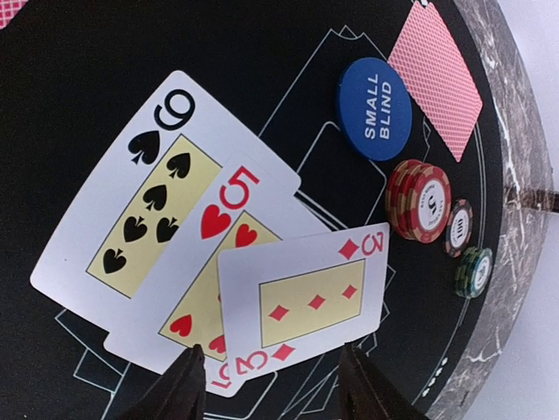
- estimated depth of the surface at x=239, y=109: 10.1 cm
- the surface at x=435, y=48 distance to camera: 14.6 cm
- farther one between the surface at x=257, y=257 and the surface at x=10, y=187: the surface at x=257, y=257
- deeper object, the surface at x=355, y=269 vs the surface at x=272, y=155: the surface at x=355, y=269
